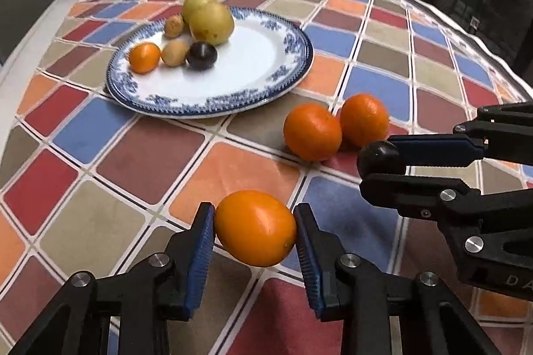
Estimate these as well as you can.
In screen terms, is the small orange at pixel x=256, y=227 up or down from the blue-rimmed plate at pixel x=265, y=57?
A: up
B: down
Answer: B: down
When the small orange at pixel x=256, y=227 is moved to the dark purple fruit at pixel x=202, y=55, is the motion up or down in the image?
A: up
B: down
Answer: A: up
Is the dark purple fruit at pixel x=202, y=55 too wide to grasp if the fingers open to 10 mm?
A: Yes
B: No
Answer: A: Yes
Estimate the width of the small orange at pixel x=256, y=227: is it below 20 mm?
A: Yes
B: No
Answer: B: No
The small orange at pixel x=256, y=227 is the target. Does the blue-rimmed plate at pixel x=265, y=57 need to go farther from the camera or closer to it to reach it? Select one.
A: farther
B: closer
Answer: B: closer
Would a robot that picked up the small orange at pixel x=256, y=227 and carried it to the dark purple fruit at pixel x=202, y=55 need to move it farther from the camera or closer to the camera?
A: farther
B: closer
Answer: A: farther
